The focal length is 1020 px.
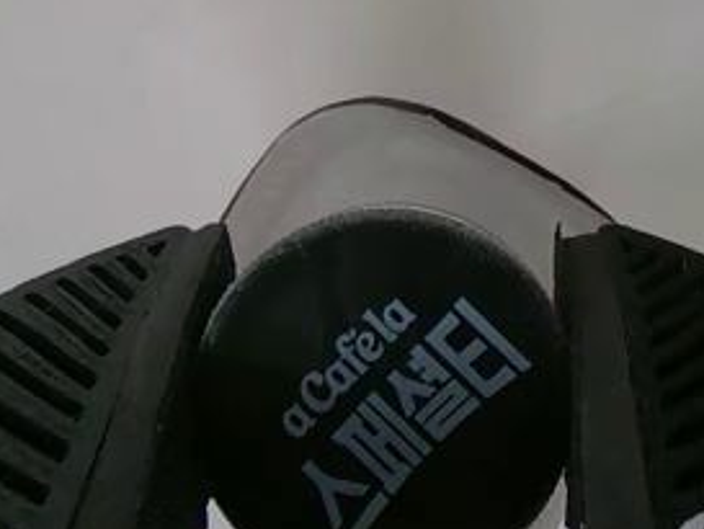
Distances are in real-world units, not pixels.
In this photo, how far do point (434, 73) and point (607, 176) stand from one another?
0.203 feet

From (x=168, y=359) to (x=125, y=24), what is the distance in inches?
9.43

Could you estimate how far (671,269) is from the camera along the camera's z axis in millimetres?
102

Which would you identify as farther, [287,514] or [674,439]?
[287,514]

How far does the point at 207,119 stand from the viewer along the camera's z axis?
31.3 cm

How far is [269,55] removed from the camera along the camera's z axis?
31.2 centimetres

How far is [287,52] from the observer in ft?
1.023

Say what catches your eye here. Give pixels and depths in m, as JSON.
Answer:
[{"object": "coffee bottle", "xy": [382, 406], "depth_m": 0.098}]

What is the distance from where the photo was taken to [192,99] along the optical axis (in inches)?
12.35

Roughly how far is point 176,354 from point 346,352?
0.052ft

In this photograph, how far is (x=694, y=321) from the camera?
94mm

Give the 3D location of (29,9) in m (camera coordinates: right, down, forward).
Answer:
(-0.098, -0.079, 0.318)

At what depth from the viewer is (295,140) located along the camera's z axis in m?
0.309

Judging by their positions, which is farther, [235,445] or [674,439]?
[235,445]

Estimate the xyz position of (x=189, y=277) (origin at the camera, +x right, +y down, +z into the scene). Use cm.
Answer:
(-1.7, 0.1, 11.0)

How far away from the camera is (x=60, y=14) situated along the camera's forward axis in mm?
317
